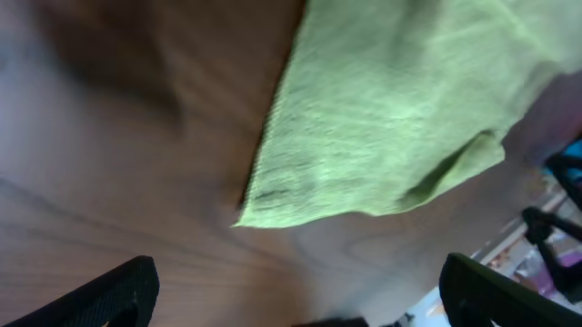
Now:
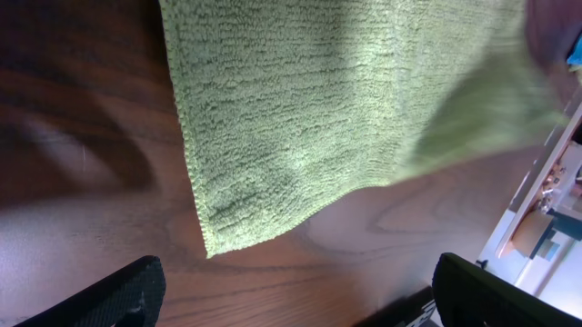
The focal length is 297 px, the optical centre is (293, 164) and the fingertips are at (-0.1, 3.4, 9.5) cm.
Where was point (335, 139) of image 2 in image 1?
[356, 166]
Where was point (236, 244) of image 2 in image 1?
[261, 223]
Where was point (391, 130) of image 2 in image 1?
[398, 174]
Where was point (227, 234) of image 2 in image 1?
[261, 214]
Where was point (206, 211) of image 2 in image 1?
[256, 192]
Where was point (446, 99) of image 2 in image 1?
[444, 163]
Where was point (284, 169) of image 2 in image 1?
[314, 177]
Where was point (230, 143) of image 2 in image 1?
[290, 146]
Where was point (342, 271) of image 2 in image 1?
[306, 276]
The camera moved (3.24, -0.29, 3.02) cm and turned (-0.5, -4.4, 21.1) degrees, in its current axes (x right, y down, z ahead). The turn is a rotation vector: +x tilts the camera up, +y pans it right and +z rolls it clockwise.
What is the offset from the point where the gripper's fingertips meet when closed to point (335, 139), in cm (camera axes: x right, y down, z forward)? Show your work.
Match in image 1: (356, 166)
Lens distortion: small
Without the rotation = (356, 166) rotated by (0.5, 4.4, -21.1) degrees = (376, 136)
Disparity in x = 376 - 335 = 41 px
Pixels from centre = 376 - 293 = 83 px
Depth = (focal length * move right - pixels from centre * move ahead) / disparity = (297 * 3.24 - 83 * 3.02) / 41 = (962.28 - 250.66) / 41 = 711.62 / 41 = 17.4 cm
Right of the camera = (x - centre x) * depth / focal length = (335 - 293) * 17.4 / 297 = 2.5 cm
Down from the camera = (y - centre y) * depth / focal length = (139 - 164) * 17.4 / 297 = -1.5 cm
From the fingertips = (right, down, depth) - fingertips = (2.5, -1.5, 17.4) - (-0.1, 3.4, 9.5) = (2.6, -4.9, 7.9) cm
If I closed now, would that point be between the fingertips? no
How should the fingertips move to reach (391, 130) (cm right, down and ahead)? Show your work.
Match in image 1: (398, 174)
Lens distortion: small
Without the rotation = (398, 174) rotated by (0.5, 4.4, -21.1) degrees = (420, 128)
Disparity in x = 420 - 391 = 29 px
Pixels from centre = 420 - 293 = 127 px
Depth = (focal length * move right - pixels from centre * move ahead) / disparity = (297 * 3.24 - 127 * 3.02) / 29 = (962.28 - 383.54) / 29 = 578.74 / 29 = 20.0 cm
Right of the camera = (x - centre x) * depth / focal length = (391 - 293) * 20.0 / 297 = 6.6 cm
Down from the camera = (y - centre y) * depth / focal length = (130 - 164) * 20.0 / 297 = -2.3 cm
From the fingertips = (right, down, depth) - fingertips = (6.6, -2.3, 20.0) - (-0.1, 3.4, 9.5) = (6.7, -5.7, 10.5) cm
If I closed now, would that point be between the fingertips? no
